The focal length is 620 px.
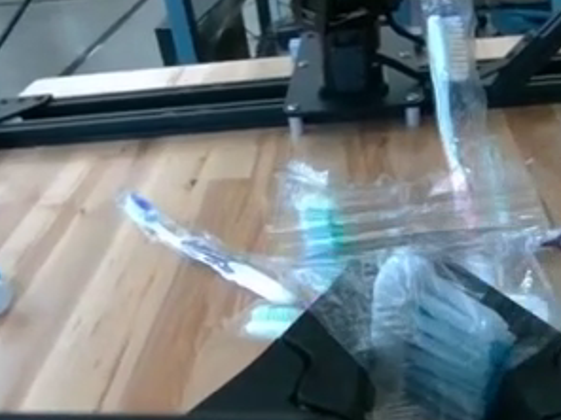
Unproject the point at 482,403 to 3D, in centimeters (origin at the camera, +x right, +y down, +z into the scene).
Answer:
(2.5, 2.4, 7.4)

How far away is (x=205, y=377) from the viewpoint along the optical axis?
0.341 metres

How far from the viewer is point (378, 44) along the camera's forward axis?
53.9 centimetres

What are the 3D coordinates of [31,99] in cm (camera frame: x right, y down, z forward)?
(-26.2, -11.8, 67.7)

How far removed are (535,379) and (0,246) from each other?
0.485 m

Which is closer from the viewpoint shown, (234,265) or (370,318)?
(370,318)

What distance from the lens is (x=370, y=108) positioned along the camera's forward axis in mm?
542

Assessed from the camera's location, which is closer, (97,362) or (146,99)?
(97,362)

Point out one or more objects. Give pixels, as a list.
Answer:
- clear-wrapped toothbrush (429,347)

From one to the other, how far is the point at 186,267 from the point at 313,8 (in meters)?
0.248

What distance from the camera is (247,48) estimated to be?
7.695 feet

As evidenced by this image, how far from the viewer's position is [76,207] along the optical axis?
519 millimetres

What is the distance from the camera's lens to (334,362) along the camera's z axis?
0.069 meters

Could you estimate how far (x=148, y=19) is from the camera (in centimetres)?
378.7

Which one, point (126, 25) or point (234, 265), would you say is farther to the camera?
point (126, 25)

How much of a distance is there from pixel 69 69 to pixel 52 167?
9.442ft

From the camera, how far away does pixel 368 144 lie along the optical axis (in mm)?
529

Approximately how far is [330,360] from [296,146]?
0.482 m
